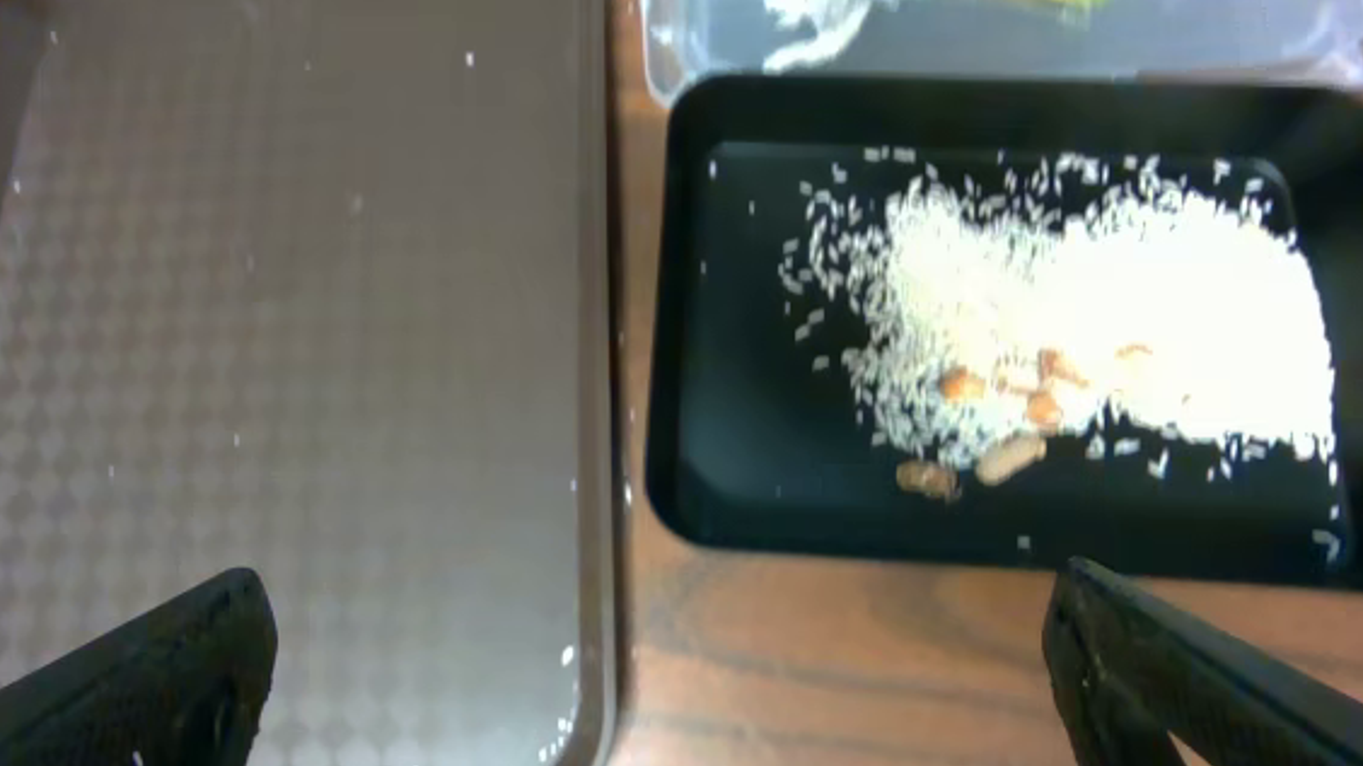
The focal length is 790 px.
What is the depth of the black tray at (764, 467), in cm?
30.5
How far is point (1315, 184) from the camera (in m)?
0.311
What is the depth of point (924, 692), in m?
0.283
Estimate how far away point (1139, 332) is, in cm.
30.8
